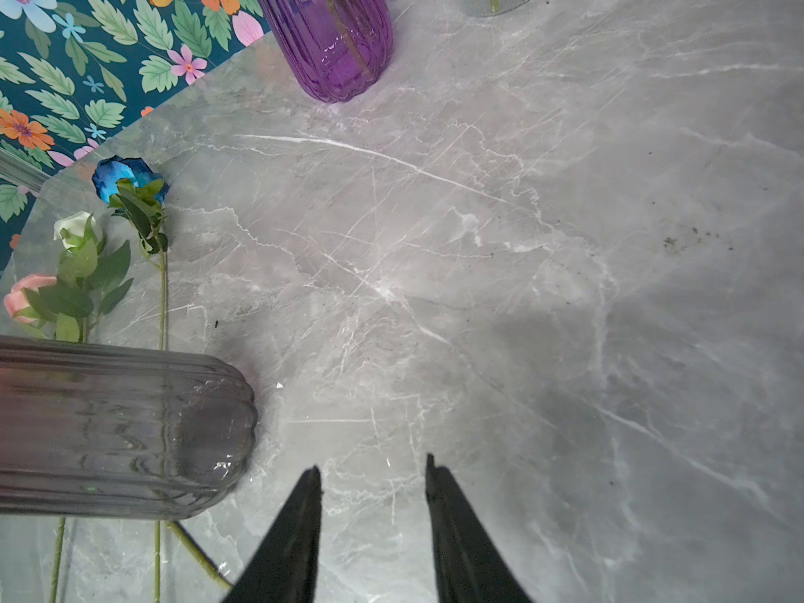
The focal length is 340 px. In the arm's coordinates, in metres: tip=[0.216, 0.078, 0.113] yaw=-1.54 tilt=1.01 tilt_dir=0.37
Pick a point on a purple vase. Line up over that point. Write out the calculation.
Purple vase: at (335, 38)
Spot straight below the gripper: (462, 475)
Error right in the picture ~ -0.062 m
Error up in the picture ~ 0.329 m
Picture right, in the arm's axes = (cos(yaw), sin(yaw)) = (cos(-1.54), sin(-1.54)) = (0.031, -1.000)
Picture up, in the arm's axes = (-sin(yaw), cos(yaw)) = (1.000, 0.031)
Move = error right * picture right + error up * picture up = -0.062 * (0.031, -1.000) + 0.329 * (1.000, 0.031) = (0.327, 0.072) m
Goal = tip + move = (0.216, 0.078) + (0.327, 0.072) = (0.543, 0.150) m
Distance to move = sqrt(0.327**2 + 0.072**2) = 0.335 m
Already lined up (within 0.02 m)? 0.335 >= 0.02, so no
